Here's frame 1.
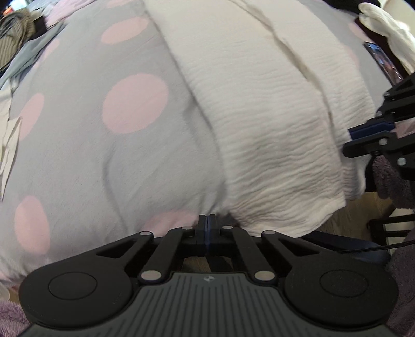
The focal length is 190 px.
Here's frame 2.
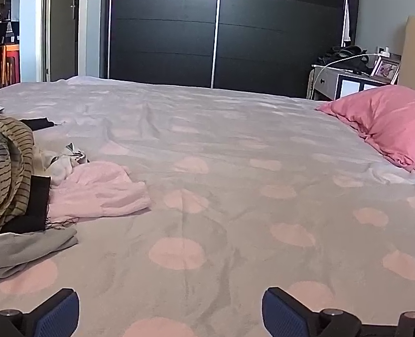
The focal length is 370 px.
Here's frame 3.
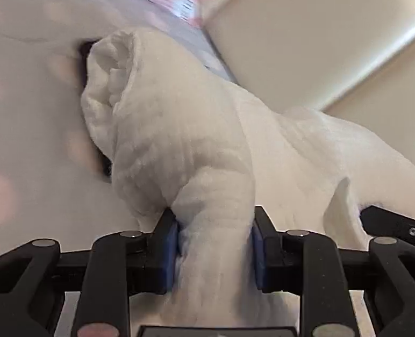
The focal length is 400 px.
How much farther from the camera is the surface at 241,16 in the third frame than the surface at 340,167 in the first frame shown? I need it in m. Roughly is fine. 0.91 m
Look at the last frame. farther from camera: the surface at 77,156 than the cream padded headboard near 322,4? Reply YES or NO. NO
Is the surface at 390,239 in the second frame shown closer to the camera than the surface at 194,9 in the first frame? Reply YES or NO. NO
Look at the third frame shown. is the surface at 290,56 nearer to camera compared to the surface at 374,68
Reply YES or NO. NO
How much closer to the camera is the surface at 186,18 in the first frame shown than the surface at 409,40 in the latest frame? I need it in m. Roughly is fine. 0.62 m
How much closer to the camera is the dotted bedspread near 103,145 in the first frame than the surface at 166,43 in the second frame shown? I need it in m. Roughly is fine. 2.35 m
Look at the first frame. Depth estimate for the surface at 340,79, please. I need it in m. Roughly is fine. 0.17 m
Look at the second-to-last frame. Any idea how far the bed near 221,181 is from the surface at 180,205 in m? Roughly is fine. 0.13 m
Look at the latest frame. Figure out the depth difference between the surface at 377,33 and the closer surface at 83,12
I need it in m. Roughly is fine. 0.14 m
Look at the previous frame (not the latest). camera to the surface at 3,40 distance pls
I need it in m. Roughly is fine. 3.68 m
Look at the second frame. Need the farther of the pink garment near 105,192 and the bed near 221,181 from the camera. the bed
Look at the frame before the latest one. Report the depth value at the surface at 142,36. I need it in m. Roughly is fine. 2.50 m
